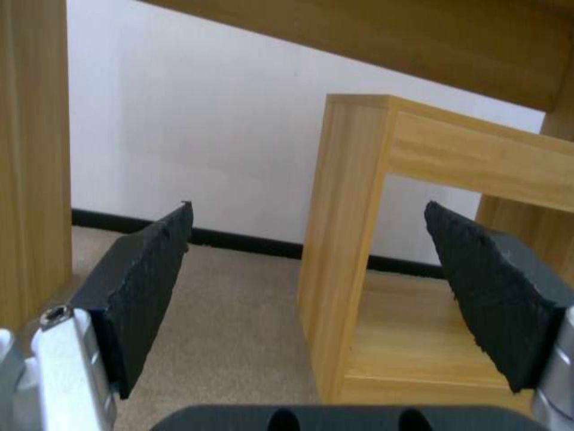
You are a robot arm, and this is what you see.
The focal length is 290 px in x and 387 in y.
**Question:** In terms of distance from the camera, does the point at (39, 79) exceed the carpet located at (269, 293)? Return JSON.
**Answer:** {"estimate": false}

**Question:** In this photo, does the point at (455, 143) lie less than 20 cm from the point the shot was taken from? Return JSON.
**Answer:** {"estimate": false}

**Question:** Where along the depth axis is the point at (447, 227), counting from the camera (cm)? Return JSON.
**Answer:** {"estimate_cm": 11.0}

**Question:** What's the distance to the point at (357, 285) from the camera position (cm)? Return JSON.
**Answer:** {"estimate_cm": 51.3}

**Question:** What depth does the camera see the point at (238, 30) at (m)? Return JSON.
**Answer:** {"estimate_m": 0.952}

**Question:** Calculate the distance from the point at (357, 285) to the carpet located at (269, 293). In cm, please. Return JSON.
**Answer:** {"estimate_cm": 46.8}

